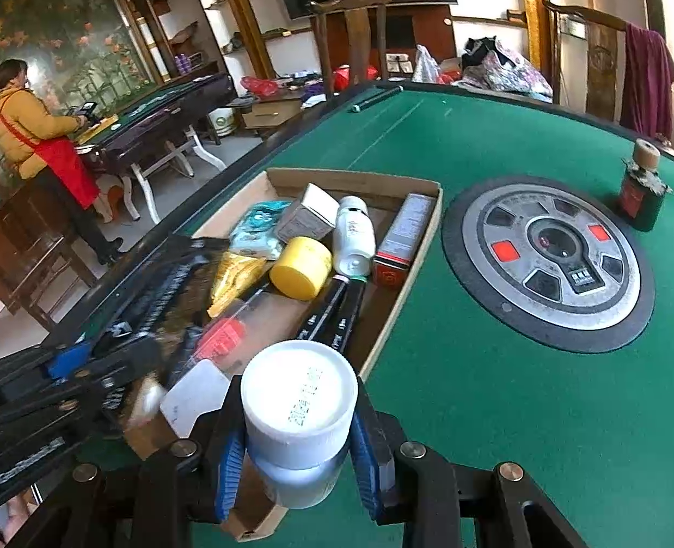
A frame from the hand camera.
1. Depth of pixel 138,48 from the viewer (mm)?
2256 mm
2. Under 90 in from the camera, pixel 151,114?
Yes
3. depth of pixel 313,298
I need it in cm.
25.6 cm
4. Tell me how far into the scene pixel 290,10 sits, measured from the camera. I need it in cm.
193.5 cm
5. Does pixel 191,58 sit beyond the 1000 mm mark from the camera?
Yes
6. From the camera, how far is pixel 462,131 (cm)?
44.9 cm
